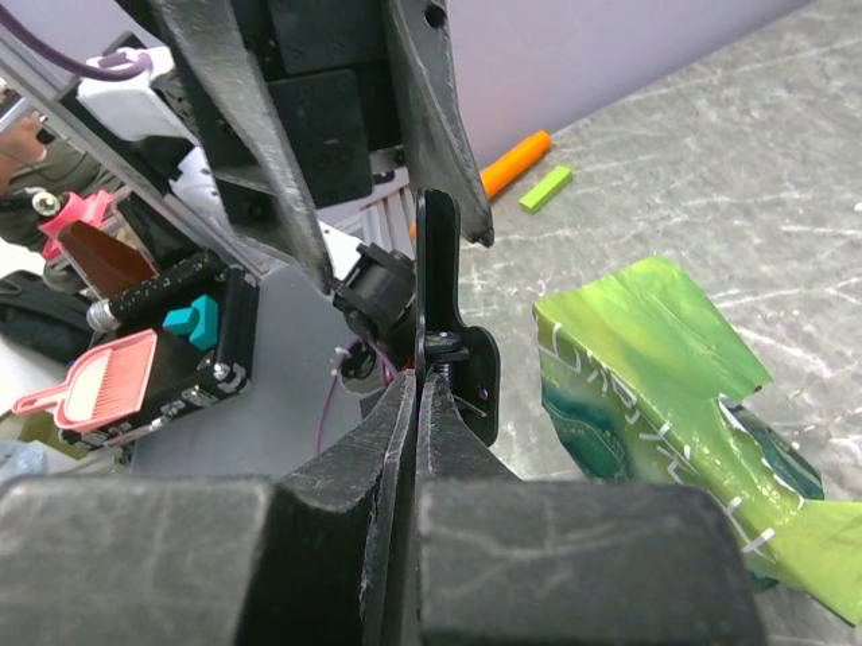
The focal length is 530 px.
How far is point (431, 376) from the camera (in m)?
0.14
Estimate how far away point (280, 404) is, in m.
0.69
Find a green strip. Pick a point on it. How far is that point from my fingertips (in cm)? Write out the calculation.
Where the fingertips would meet: pixel (422, 385), depth: about 14.9 cm
Green strip: pixel (560, 175), depth: about 69.2 cm
Forward = object depth - fingertip depth = 69.2 - 14.9 = 54.3 cm
Right of the fingertips: about 16.2 cm
Down from the fingertips: about -20.8 cm
Straight-line distance = sqrt(forward^2 + right^2 + down^2) = sqrt(54.3^2 + 16.2^2 + (-20.8)^2) = 60.4 cm
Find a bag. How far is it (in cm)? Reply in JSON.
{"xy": [43, 319], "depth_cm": 218.1}
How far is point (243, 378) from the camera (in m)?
0.71
